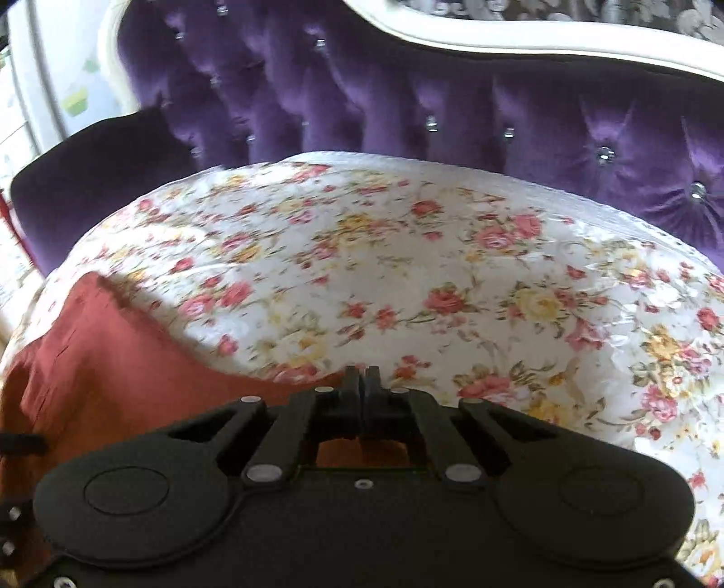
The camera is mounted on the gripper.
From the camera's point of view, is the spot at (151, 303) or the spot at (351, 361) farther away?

the spot at (151, 303)

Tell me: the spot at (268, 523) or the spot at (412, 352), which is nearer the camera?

the spot at (268, 523)

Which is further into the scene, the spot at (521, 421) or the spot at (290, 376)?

the spot at (290, 376)

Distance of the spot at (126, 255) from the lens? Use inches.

~12.2 inches

